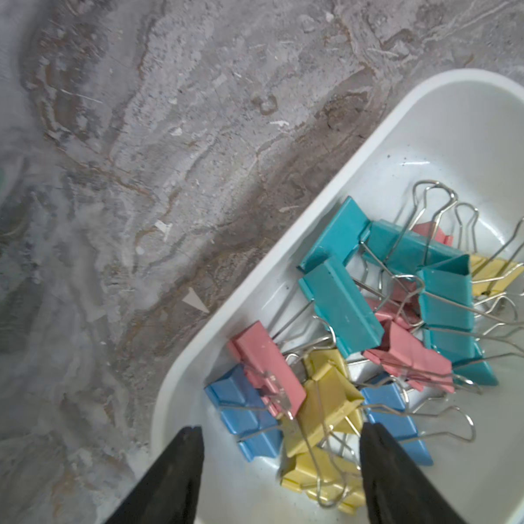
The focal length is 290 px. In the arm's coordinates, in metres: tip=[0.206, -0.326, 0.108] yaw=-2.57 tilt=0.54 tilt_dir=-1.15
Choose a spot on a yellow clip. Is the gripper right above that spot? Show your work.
Yellow clip: pixel (330, 391)
Going straight down, the gripper lands at: (270, 371)
Offset right in the picture ~ 0.035 m
Offset up in the picture ~ -0.013 m
Picture right, in the arm's axes = (cos(yaw), sin(yaw)) = (cos(-2.57), sin(-2.57)) = (-0.841, -0.541)
Picture up, in the arm's axes = (-sin(yaw), cos(yaw)) = (0.541, -0.841)
Move = offset right * picture right + offset up * picture up = 0.035 * (-0.841, -0.541) + (-0.013) * (0.541, -0.841) = (-0.036, -0.008) m
Target = tip + move = (0.206, -0.326) + (-0.036, -0.008) = (0.170, -0.334) m
Length of the move = sqrt((-0.036)**2 + (-0.008)**2) = 0.037 m
Lined up (within 0.02 m)? 0.037 >= 0.02, so no
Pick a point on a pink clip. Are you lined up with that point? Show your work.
Pink clip: pixel (252, 346)
Going straight down, the gripper lands at: (270, 371)
Offset right in the picture ~ -0.011 m
Offset up in the picture ~ 0.014 m
Picture right, in the arm's axes = (cos(yaw), sin(yaw)) = (cos(-2.57), sin(-2.57)) = (-0.841, -0.541)
Picture up, in the arm's axes = (-sin(yaw), cos(yaw)) = (0.541, -0.841)
Move = offset right * picture right + offset up * picture up = -0.011 * (-0.841, -0.541) + 0.014 * (0.541, -0.841) = (0.017, -0.006) m
Target = tip + move = (0.206, -0.326) + (0.017, -0.006) = (0.223, -0.332) m
Length of the move = sqrt(0.017**2 + (-0.006)**2) = 0.018 m
Lined up (within 0.02 m)? 0.018 < 0.02, so yes
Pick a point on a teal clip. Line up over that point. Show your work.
Teal clip: pixel (328, 286)
Going straight down, the gripper lands at: (270, 371)
Offset right in the picture ~ 0.031 m
Offset up in the picture ~ 0.045 m
Picture right, in the arm's axes = (cos(yaw), sin(yaw)) = (cos(-2.57), sin(-2.57)) = (-0.841, -0.541)
Picture up, in the arm's axes = (-sin(yaw), cos(yaw)) = (0.541, -0.841)
Move = offset right * picture right + offset up * picture up = 0.031 * (-0.841, -0.541) + 0.045 * (0.541, -0.841) = (-0.002, -0.055) m
Target = tip + move = (0.206, -0.326) + (-0.002, -0.055) = (0.204, -0.381) m
Length of the move = sqrt((-0.002)**2 + (-0.055)**2) = 0.055 m
Lined up to begin with (within 0.02 m)? 0.055 >= 0.02, so no
